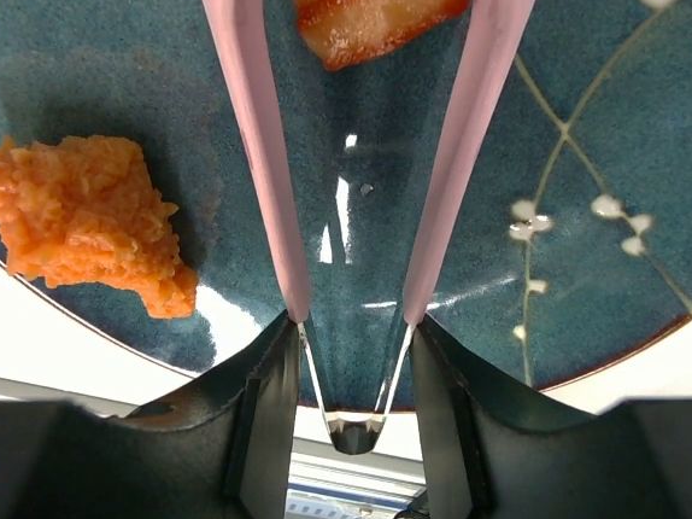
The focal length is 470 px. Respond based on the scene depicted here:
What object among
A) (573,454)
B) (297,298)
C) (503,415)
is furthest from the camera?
(297,298)

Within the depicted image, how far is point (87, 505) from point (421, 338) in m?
0.088

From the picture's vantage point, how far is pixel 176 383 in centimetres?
25.8

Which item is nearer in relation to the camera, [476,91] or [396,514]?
[476,91]

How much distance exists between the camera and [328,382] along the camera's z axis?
0.625ft

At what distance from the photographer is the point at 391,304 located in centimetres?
17.0

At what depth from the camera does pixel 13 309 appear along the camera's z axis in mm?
223

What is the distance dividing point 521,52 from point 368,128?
0.041m

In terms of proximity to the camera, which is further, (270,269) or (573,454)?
(270,269)

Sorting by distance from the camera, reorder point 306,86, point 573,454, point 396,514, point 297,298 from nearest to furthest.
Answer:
point 573,454, point 306,86, point 297,298, point 396,514

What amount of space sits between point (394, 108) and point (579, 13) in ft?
0.145

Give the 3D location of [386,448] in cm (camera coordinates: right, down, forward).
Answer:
(2.5, 11.7, 29.3)

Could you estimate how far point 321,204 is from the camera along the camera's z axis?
0.471ft

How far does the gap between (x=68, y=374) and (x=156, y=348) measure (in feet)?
0.410

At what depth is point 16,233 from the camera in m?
0.108

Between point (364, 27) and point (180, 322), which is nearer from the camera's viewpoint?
point (364, 27)

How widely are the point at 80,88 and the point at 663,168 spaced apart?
0.144 metres

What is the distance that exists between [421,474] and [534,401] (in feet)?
0.881

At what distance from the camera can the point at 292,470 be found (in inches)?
13.30

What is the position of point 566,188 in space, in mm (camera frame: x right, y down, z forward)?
(59, -19, 124)

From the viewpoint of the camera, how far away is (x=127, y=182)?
124mm

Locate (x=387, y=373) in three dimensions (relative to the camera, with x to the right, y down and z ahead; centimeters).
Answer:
(1.6, 4.4, 18.4)

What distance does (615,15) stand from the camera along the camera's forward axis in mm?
90
